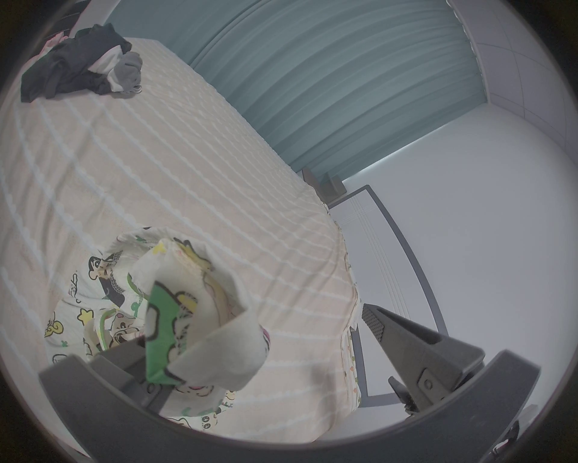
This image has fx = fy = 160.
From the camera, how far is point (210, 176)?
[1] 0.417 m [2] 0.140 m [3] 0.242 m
[1] 0.417 m
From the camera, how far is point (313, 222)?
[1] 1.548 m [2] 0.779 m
[2] 0.779 m
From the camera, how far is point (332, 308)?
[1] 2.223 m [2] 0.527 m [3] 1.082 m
[2] 0.527 m
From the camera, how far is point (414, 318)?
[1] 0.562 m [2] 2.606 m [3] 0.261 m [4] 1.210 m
[1] 0.562 m
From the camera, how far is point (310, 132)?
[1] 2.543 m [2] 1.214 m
[2] 1.214 m
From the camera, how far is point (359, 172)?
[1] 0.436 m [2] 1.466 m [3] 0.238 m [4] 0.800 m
[2] 1.466 m
